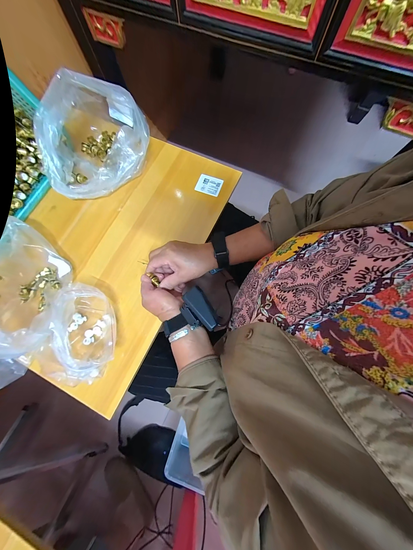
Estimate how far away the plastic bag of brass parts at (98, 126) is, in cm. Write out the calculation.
Opposite edges: (74, 71), (74, 199)
Actual span ≈ 28.6 cm
Span in pixels = 199 - 71 = 128 px
Focal length ≈ 190 px
Distance from the camera = focal length · actual span / span in pixels = 190 · 28.6 / 128 = 42.5 cm
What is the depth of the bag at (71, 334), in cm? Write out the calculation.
Opposite edges: (97, 288), (64, 384)
Actual span ≈ 18.4 cm
Span in pixels = √((97 - 64)² + (384 - 288)²) = 102 px
Distance from the camera = focal length · actual span / span in pixels = 190 · 18.4 / 102 = 34.3 cm
